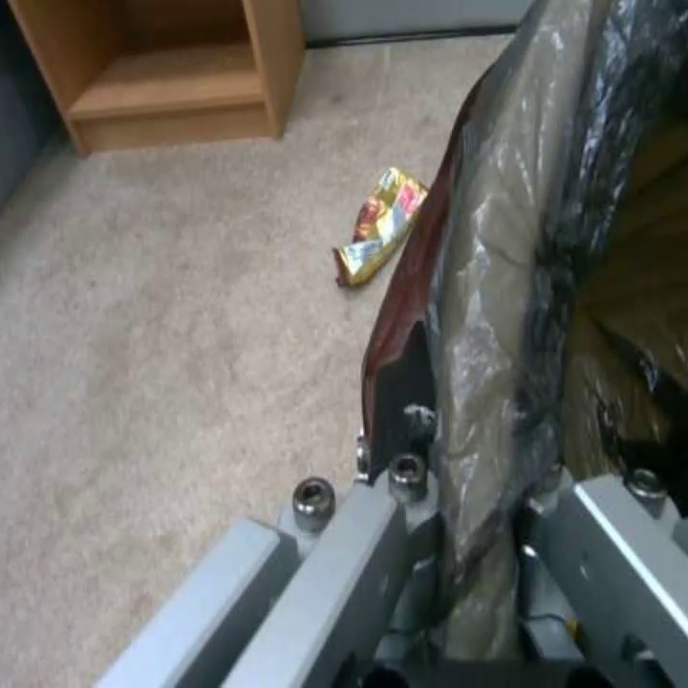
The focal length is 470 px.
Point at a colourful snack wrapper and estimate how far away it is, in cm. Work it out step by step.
Pixel: (381, 227)
Edge pixels: (344, 285), (413, 178)
Span in the image = √((413 - 344)² + (285 - 178)²) = 127 px
Actual span ≈ 18.3 cm
Depth = focal length · actual span / span in the image = 470 · 18.3 / 127 = 67.7 cm
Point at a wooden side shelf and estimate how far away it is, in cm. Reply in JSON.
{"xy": [163, 86], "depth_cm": 86.7}
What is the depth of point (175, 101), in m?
0.831
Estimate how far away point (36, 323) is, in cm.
64.7
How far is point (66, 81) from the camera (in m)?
0.833
